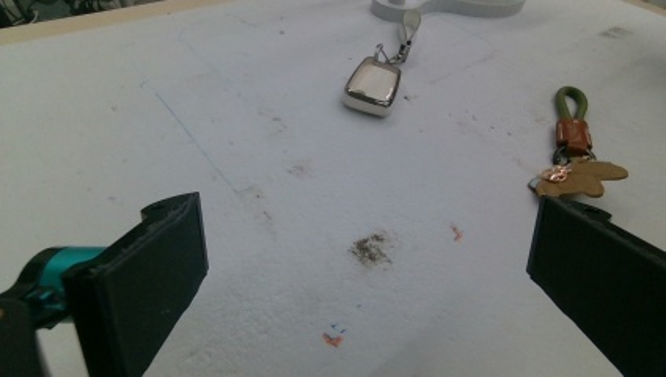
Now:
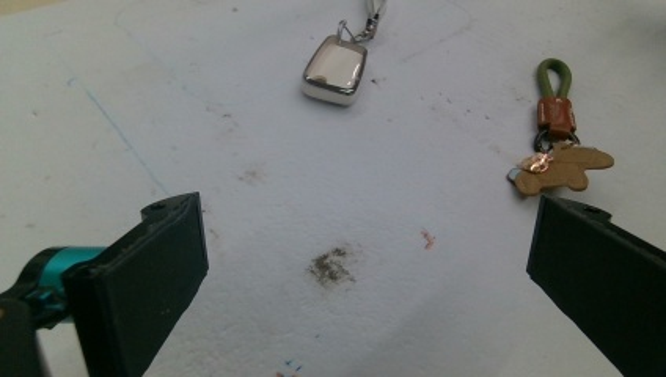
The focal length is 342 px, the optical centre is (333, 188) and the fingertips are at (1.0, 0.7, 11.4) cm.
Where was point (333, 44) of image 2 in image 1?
[371, 64]
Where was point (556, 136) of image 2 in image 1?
[573, 152]
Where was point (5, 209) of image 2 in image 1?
[91, 183]
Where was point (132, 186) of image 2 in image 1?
[196, 172]
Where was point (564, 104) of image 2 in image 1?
[581, 125]
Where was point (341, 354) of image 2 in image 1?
[380, 322]
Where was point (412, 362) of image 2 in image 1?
[444, 334]
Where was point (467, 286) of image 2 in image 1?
[493, 274]
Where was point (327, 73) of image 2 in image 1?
[365, 87]
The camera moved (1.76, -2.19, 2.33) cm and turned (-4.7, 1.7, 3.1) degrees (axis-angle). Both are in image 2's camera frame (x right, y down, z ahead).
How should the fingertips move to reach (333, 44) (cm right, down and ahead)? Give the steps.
Match in image 1: (371, 64)
Lens distortion: small
Without the rotation = (371, 64) rotated by (4.7, -1.7, -3.1) degrees = (354, 30)
Parallax in x = 354 − 333 = 21 px
Pixels from centre = 354 − 333 = 21 px
Depth = (focal length × move right − pixels from centre × move ahead) / parallax = (342 × 1.76 − 21 × 2.33) / 21 = (601.92 − 48.93) / 21 = 552.99 / 21 = 26.3 cm
Right of the camera = (x − centre x) × depth / focal length = (333 − 333) × 26.3 / 342 = 0.0 cm
Down from the camera = (y − centre y) × depth / focal length = (44 − 188) × 26.3 / 342 = -11.1 cm
From the fingertips = (right, down, depth) − fingertips = (0.0, -11.1, 26.3) − (1.0, 0.7, 11.4) = (-1.0, -11.8, 14.9) cm
Between the fingers? no
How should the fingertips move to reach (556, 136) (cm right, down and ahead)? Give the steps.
Match in image 1: (573, 152)
Lens distortion: small
Without the rotation = (573, 152) rotated by (4.7, -1.7, -3.1) degrees = (558, 112)
Parallax in y = 112 − 136 = -24 px
Pixels from centre = 112 − 188 = -76 px
Depth = (focal length × move down − pixels from centre × move ahead) / parallax = (342 × (-2.19) − (-76) × 2.33) / (-24) = (-748.98 − (-177.08)) / (-24) = -571.9 / (-24) = 23.8 cm
Right of the camera ≈ 15.7 cm
Down from the camera ≈ -3.6 cm
From the fingertips = (right, down, depth) − fingertips = (15.7, -3.6, 23.8) − (1.0, 0.7, 11.4) = (14.7, -4.3, 12.4) cm
Between the fingers? no
